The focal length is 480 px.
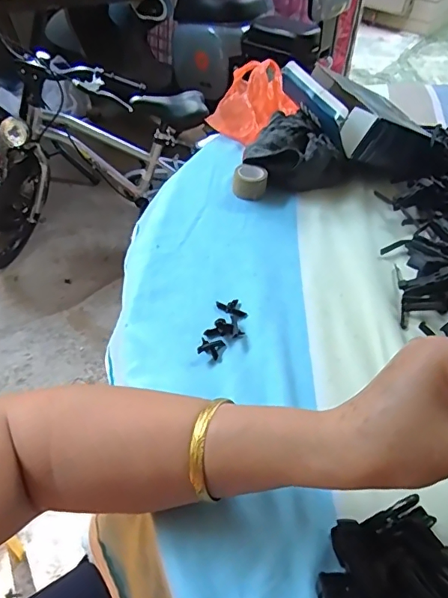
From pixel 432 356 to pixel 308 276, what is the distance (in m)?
0.23

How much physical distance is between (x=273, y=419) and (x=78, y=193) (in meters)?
2.01

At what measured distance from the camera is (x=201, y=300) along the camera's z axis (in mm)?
415

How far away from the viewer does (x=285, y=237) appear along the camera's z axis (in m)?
0.49

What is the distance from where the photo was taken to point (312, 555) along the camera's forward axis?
276 millimetres

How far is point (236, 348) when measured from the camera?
38.2 centimetres

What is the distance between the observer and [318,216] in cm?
52.0

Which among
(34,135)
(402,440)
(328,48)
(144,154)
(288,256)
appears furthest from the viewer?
(328,48)

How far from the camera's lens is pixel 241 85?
693 mm

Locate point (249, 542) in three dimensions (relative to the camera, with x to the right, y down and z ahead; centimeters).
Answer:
(1.5, 14.2, 27.8)

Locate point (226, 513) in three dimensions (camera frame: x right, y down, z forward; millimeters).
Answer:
(2, 130, 288)

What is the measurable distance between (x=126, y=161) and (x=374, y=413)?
5.076 ft

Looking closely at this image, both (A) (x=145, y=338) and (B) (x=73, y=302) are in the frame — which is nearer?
(A) (x=145, y=338)

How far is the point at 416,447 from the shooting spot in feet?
0.70

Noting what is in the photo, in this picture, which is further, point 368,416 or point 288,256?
point 288,256

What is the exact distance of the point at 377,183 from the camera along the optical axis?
1.900 feet

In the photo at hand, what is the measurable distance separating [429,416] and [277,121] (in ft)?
1.51

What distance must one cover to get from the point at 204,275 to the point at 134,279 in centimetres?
6.4

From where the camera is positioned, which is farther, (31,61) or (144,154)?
(144,154)

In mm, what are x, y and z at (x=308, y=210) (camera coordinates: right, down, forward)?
(94, -98, 530)

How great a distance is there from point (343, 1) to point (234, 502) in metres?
1.93

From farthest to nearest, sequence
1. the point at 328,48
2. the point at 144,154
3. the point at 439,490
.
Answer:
the point at 328,48, the point at 144,154, the point at 439,490

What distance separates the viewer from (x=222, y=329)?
1.273ft
